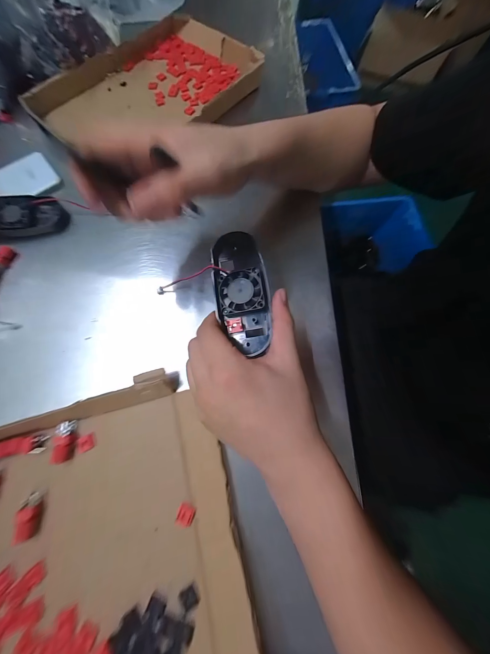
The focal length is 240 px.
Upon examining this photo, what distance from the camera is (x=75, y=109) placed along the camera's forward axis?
1.077 feet

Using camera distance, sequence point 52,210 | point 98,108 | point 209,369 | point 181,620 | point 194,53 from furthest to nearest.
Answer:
point 194,53
point 98,108
point 52,210
point 181,620
point 209,369

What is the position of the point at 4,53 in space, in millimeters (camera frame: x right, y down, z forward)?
(-379, -434, 309)

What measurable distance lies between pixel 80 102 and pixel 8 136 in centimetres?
12.5

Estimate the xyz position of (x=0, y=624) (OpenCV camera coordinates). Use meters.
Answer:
(-0.195, 0.232, 0.199)

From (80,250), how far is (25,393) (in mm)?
197

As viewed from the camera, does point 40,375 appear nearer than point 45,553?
No

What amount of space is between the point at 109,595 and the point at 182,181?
327 mm

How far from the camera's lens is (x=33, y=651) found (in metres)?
0.198

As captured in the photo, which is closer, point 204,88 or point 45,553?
point 45,553

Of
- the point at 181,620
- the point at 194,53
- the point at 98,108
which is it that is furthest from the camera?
the point at 194,53

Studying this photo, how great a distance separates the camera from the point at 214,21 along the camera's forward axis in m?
0.971

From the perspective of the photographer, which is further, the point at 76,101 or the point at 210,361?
the point at 76,101

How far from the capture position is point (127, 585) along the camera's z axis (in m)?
0.213

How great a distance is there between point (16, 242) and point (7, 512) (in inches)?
11.57

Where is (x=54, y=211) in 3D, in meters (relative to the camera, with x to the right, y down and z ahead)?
(-0.255, -0.157, 0.287)

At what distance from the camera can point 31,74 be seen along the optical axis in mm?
346

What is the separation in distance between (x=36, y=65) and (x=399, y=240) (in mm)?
1146

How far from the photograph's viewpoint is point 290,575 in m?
0.327

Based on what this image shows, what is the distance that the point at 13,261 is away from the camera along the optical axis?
0.278 meters

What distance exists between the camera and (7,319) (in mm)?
277

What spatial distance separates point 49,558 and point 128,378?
0.174m

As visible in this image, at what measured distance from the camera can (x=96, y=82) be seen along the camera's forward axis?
0.349m
